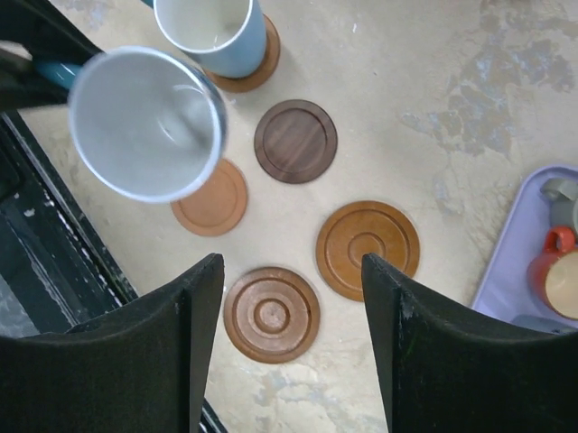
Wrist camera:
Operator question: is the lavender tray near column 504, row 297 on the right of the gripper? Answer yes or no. Yes.
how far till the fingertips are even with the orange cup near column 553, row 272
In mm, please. 78mm.
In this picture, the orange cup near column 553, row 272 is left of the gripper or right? Right.
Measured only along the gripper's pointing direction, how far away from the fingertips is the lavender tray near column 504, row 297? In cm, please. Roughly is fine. 9cm.
